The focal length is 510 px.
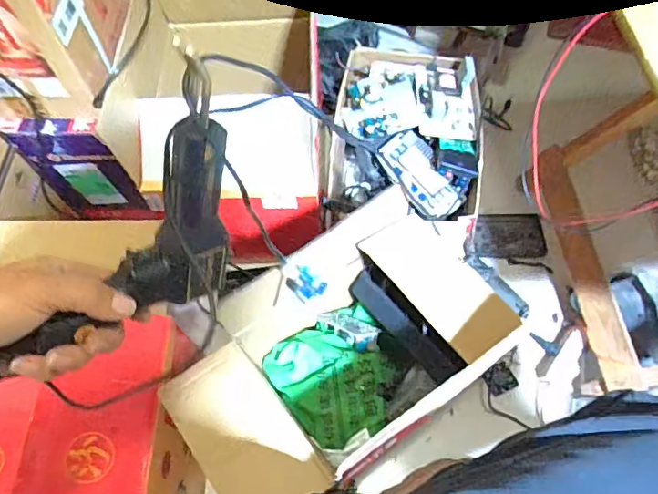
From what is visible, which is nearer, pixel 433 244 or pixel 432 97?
pixel 433 244

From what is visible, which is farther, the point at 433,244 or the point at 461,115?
the point at 461,115

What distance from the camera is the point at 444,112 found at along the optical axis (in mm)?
916

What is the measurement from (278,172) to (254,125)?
0.083 m

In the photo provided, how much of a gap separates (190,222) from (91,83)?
521 millimetres

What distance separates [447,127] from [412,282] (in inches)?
15.46

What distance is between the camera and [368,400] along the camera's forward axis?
762mm

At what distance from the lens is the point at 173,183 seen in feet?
1.205

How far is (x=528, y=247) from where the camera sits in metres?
1.024

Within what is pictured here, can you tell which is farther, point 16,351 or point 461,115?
point 461,115

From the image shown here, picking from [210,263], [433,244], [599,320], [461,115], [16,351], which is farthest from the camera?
[461,115]

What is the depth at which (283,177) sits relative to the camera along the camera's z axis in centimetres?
82.1

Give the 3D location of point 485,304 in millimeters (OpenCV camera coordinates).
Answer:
(206, 76, 675)

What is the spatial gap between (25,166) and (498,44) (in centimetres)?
88.7

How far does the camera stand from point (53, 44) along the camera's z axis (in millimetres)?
695

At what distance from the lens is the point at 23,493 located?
0.555 metres

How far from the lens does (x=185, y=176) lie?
36.0 cm

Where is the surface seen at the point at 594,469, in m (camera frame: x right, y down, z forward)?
(0.226, 0.190, 0.436)

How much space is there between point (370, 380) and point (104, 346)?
1.534ft

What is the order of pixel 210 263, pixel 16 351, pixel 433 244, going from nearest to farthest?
pixel 16 351 → pixel 210 263 → pixel 433 244

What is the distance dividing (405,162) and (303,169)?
0.209m

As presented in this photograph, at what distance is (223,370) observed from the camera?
64.6cm

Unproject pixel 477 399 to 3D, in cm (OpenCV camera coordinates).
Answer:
(25.8, 26.6, 89.3)
